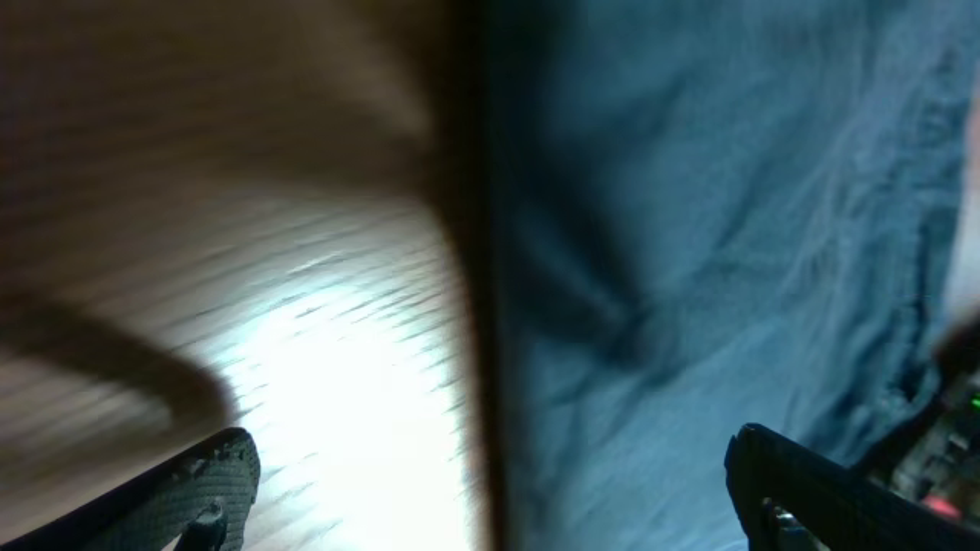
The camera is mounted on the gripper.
1. What is the remaining forward travel for the fingers to reach the navy fabric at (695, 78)? Use m.
0.081 m
2. What's the tool-frame vertical offset between the gripper's line and the navy fabric? Use m.
0.061 m up
3. Sideways move to line up with the navy fabric, please. Use m.
0.059 m right
